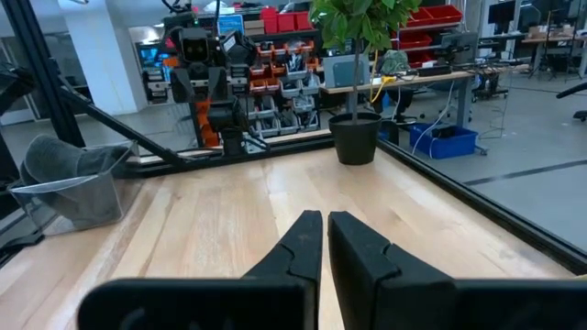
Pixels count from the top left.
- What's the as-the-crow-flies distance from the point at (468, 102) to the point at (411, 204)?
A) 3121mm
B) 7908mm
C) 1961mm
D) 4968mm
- A
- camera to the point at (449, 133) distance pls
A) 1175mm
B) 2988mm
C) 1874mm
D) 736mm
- B
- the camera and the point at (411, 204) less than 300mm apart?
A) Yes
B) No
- B
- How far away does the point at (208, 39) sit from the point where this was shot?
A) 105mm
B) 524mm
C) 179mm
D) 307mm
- B
